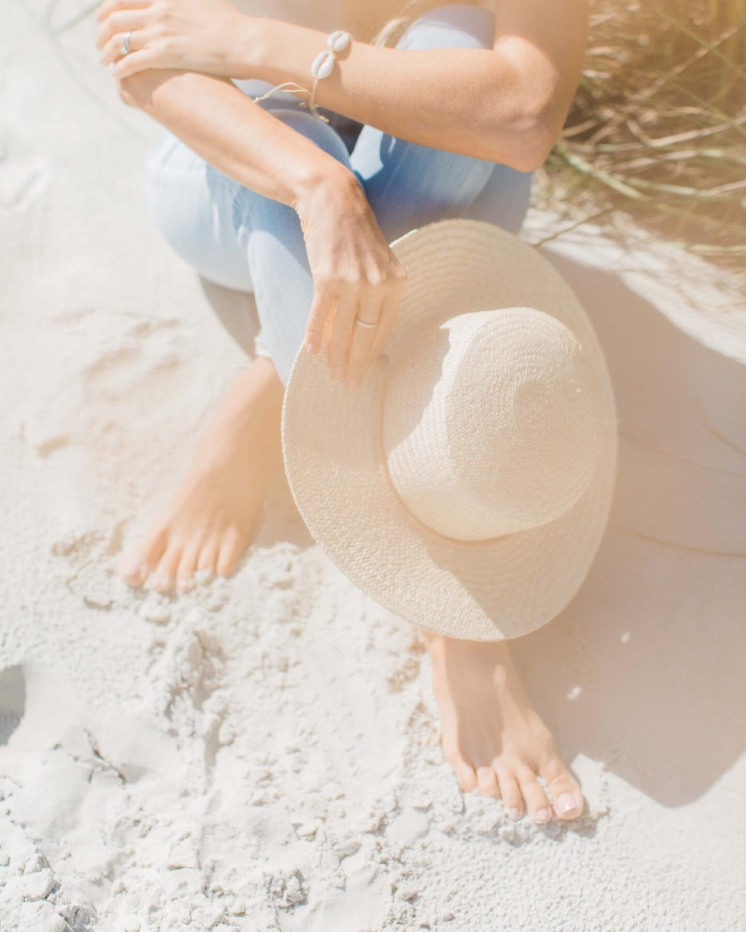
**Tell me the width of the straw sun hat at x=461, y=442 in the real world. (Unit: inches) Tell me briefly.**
13.7 inches wide.

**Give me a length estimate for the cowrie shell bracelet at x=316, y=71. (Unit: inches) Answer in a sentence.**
I'd put the cowrie shell bracelet at x=316, y=71 at 3.8 inches.

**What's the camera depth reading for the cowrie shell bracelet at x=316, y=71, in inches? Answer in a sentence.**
That's 36.1 inches.

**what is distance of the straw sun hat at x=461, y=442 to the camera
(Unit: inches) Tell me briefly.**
Depth: 33.5 inches.

